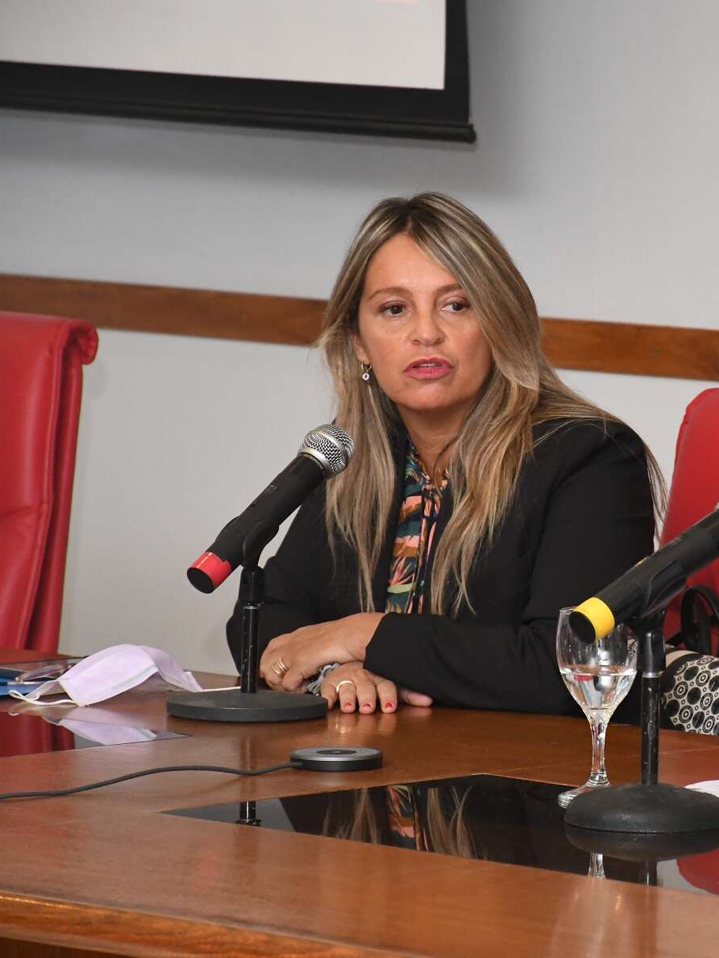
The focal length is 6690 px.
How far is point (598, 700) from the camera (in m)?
5.998
